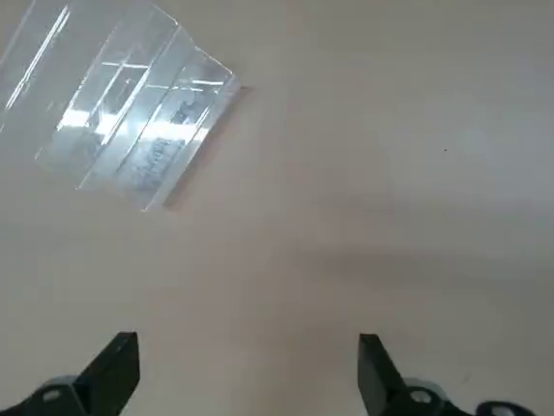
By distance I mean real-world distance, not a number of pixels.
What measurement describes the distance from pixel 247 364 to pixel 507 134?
57.2 centimetres

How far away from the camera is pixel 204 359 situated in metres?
0.64

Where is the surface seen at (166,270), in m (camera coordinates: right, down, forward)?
(-0.186, 0.105, 0.626)

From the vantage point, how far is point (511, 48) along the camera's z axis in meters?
0.59

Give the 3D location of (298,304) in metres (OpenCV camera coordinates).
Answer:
(0.036, 0.163, 0.632)

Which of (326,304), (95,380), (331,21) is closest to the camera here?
(95,380)

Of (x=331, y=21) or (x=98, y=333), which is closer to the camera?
(x=331, y=21)

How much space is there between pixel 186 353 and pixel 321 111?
46.7 centimetres

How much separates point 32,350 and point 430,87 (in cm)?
80.4

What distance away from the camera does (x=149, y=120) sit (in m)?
0.56

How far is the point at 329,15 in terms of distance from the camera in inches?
22.86

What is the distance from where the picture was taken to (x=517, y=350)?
64.0 cm

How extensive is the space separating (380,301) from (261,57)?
44.1cm

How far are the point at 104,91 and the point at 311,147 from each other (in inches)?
12.14

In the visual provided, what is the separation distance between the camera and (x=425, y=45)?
586 mm

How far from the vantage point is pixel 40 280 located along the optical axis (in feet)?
2.06

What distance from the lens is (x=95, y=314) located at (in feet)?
2.08

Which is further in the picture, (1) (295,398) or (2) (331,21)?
(1) (295,398)

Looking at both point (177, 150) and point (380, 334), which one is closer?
point (177, 150)

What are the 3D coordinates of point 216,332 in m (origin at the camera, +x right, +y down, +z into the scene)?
(-0.105, 0.214, 0.638)

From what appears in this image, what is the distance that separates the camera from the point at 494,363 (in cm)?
64.2

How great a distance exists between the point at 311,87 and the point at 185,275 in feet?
1.21

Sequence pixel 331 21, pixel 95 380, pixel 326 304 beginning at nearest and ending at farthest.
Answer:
pixel 95 380, pixel 331 21, pixel 326 304
